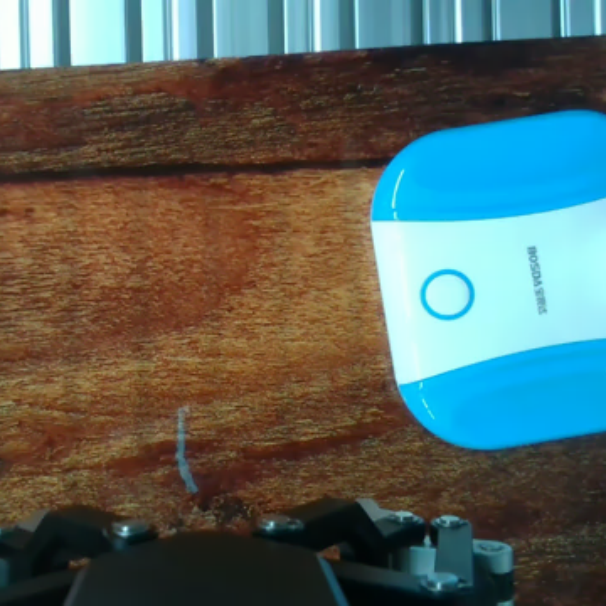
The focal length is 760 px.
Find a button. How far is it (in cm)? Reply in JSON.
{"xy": [445, 288], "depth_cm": 39.8}
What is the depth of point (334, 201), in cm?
42.9
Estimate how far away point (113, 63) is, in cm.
42.7
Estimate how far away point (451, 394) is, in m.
0.40
